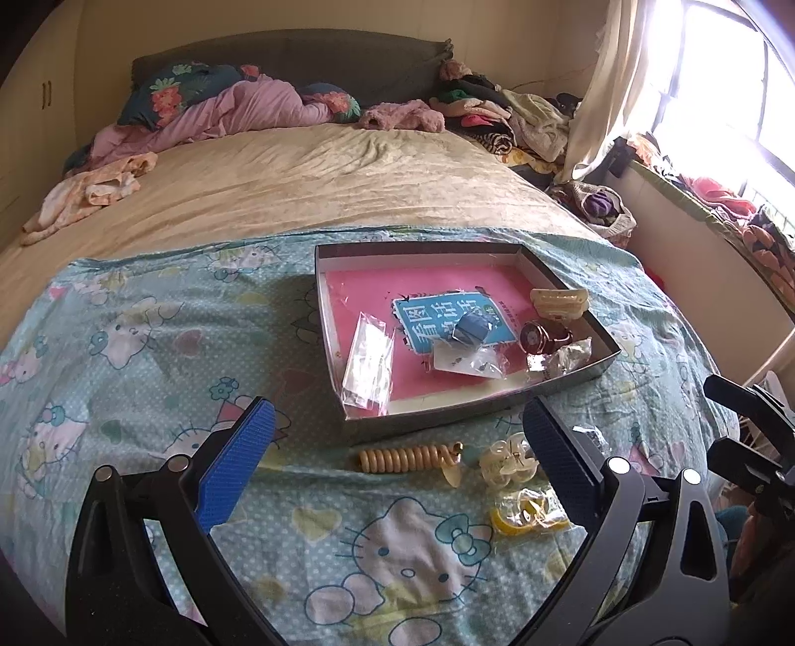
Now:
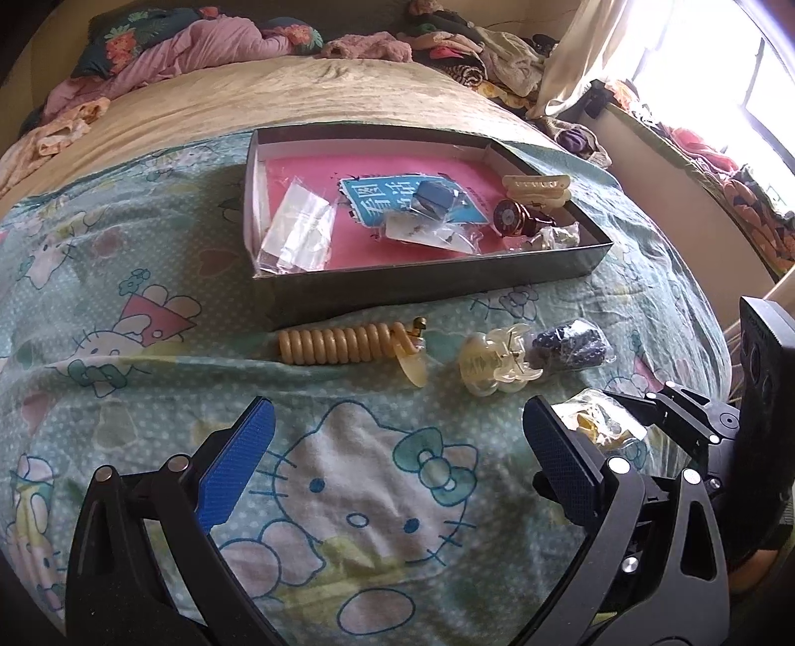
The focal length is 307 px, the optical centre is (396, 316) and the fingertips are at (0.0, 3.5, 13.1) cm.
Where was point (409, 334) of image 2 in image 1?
[450, 453]
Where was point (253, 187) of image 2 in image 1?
[323, 315]
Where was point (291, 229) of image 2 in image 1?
[362, 367]
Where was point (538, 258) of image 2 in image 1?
[552, 382]
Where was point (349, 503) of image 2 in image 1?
[403, 562]
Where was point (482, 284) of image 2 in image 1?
[506, 404]
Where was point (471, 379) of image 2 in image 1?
[489, 477]
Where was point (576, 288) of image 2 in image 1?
[586, 393]
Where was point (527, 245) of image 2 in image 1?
[546, 364]
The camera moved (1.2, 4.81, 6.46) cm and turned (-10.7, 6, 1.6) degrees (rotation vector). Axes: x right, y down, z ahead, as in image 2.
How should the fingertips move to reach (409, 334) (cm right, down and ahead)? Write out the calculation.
Same point in image 1: (450, 453)
Lens distortion: too large to triangulate
Estimated depth ≈ 15.1 cm
Right of the camera = (x - centre x) · depth / focal length = (409 - 396) · 15.1 / 307 = 0.6 cm
Down from the camera = (y - centre y) · depth / focal length = (334 - 316) · 15.1 / 307 = 0.9 cm
From the fingertips = (right, down, depth) - fingertips = (0.6, 0.9, 15.1) - (0.0, 3.5, 13.1) = (0.6, -2.6, 2.0) cm
Between the fingers? no
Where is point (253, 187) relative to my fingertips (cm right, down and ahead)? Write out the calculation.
Same point in image 1: (323, 315)
Lens distortion: too large to triangulate
Estimated depth ≈ 19.7 cm
Right of the camera ≈ -10.7 cm
Down from the camera ≈ -9.7 cm
From the fingertips = (right, down, depth) - fingertips = (-10.7, -9.7, 19.7) - (0.0, 3.5, 13.1) = (-10.7, -13.2, 6.6) cm
Between the fingers? no
